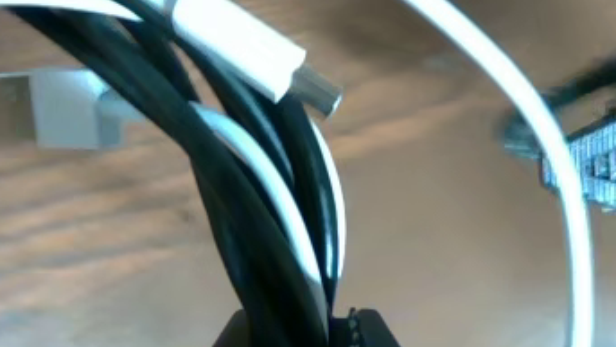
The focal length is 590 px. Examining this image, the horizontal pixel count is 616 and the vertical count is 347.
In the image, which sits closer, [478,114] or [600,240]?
[478,114]

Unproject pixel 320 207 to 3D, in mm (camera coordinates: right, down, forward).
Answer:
(2, 6, 100)

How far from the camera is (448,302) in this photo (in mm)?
387

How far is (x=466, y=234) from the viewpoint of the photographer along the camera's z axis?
0.406 m

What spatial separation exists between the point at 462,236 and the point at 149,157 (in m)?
0.222

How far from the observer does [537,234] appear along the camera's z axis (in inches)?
17.57

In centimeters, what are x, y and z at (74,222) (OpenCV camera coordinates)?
(-10.7, 2.2, 26.8)

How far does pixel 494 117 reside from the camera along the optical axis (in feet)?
1.441

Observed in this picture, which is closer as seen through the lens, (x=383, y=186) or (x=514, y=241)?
(x=383, y=186)

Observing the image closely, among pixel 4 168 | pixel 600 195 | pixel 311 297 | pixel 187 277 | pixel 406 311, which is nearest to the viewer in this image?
pixel 311 297

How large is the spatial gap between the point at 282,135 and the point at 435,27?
1.138 ft

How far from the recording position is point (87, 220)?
0.271m

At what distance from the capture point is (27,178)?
0.260 m

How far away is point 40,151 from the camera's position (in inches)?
10.40

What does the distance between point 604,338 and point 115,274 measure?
39.1 cm

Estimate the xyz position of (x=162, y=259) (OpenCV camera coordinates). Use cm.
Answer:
(-7.1, 4.2, 28.9)

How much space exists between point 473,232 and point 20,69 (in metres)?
0.300

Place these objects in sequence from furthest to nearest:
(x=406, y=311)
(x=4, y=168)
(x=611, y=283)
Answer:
(x=611, y=283) → (x=406, y=311) → (x=4, y=168)

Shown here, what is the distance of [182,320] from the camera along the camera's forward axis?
29.0cm

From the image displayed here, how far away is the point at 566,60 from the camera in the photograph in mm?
503

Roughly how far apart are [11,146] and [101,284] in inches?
2.92

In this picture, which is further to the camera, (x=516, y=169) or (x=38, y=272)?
(x=516, y=169)

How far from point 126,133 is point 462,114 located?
243 millimetres
